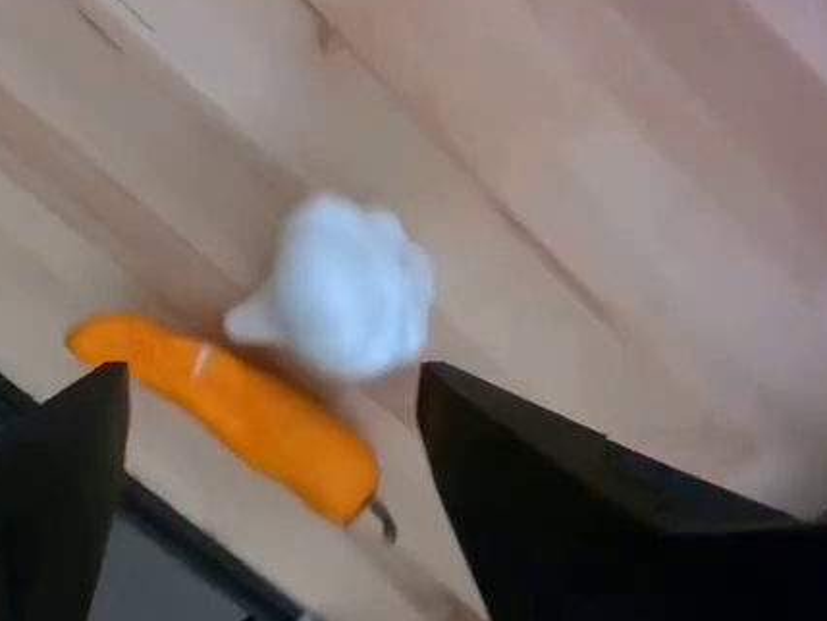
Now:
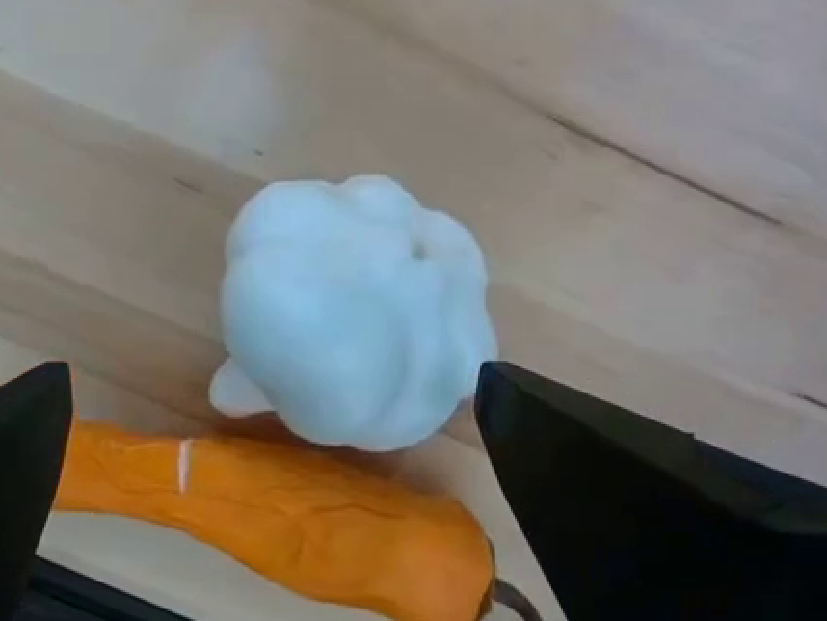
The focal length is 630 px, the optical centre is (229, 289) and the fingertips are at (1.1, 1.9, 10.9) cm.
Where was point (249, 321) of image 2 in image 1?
[295, 290]
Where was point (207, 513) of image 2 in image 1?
[206, 398]
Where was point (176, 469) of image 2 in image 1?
[193, 363]
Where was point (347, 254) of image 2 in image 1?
[364, 257]
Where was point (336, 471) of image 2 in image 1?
[297, 395]
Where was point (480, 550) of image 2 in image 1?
[372, 470]
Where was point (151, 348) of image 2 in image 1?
[188, 275]
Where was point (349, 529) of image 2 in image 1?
[296, 433]
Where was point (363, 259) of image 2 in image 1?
[373, 265]
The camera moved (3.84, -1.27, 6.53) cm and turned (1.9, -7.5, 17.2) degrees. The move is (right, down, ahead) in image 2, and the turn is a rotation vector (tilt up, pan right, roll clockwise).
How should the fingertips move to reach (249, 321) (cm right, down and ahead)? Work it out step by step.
Same point in image 1: (295, 290)
Lens distortion: small
Without the rotation = (295, 290) rotated by (-1.9, 7.5, -17.2) degrees = (379, 278)
Parallax in x = 379 - 249 = 130 px
Pixels from centre = 379 - 229 = 150 px
Depth = (focal length * move right - pixels from centre * move ahead) / parallax = (630 * 3.84 - 150 * 6.53) / 130 = (2419.2 - 979.5) / 130 = 1439.7 / 130 = 11.1 cm
Right of the camera = (x - centre x) * depth / focal length = (249 - 229) * 11.1 / 630 = 0.4 cm
Down from the camera = (y - centre y) * depth / focal length = (321 - 289) * 11.1 / 630 = 0.6 cm
Offset = (right, down, depth) - fingertips = (0.4, 0.6, 11.1) - (1.1, 1.9, 10.9) = (-0.7, -1.3, 0.2) cm
Between the fingers? maybe
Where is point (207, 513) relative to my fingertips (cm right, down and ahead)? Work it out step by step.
Same point in image 1: (206, 398)
Lens distortion: small
Without the rotation = (206, 398) rotated by (-1.9, 7.5, -17.2) degrees = (325, 410)
Parallax in x = 325 - 207 = 118 px
Pixels from centre = 325 - 229 = 96 px
Depth = (focal length * move right - pixels from centre * move ahead) / parallax = (630 * 3.84 - 96 * 6.53) / 118 = (2419.2 - 626.88) / 118 = 1792.32 / 118 = 15.2 cm
Right of the camera = (x - centre x) * depth / focal length = (207 - 229) * 15.2 / 630 = -0.5 cm
Down from the camera = (y - centre y) * depth / focal length = (513 - 289) * 15.2 / 630 = 5.4 cm
Offset = (right, down, depth) - fingertips = (-0.5, 5.4, 15.2) - (1.1, 1.9, 10.9) = (-1.6, 3.5, 4.3) cm
Between the fingers? no
